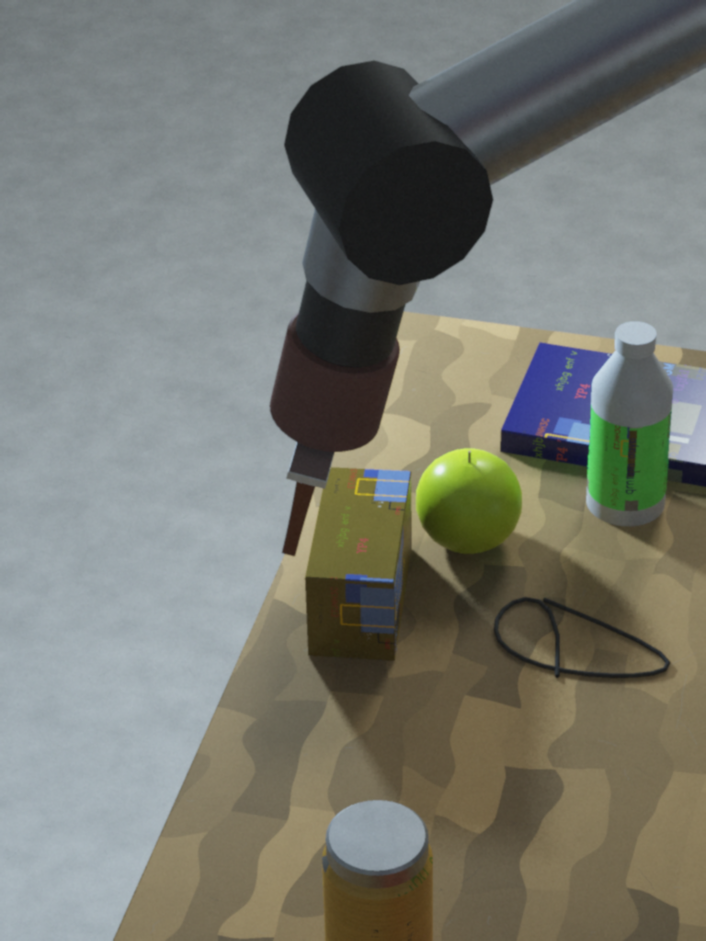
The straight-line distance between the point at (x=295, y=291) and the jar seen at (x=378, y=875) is 2.49 m.
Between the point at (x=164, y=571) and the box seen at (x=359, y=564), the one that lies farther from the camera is the point at (x=164, y=571).
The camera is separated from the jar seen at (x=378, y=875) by 1.43 m.
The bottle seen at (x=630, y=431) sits 1.84 m from the camera.
